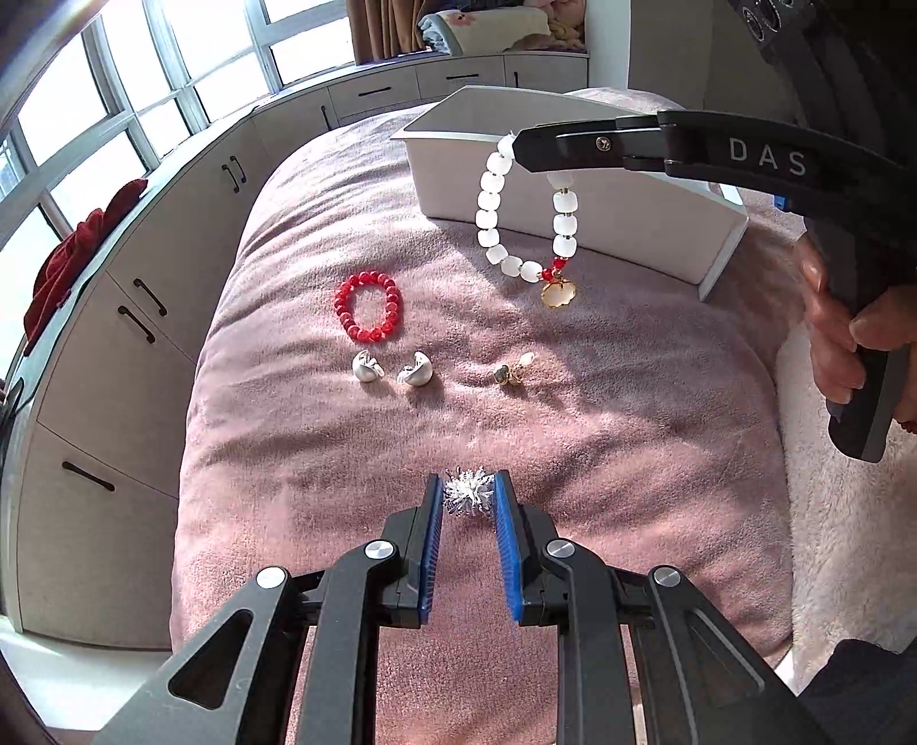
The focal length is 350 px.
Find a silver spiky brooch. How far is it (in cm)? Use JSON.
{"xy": [469, 490], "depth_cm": 11.6}
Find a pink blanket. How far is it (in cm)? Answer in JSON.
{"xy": [638, 430], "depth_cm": 21.1}
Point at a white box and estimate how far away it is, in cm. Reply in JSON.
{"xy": [673, 226], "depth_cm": 22.0}
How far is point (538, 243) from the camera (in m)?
0.296
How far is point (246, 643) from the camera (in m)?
0.046
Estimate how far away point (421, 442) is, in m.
0.226
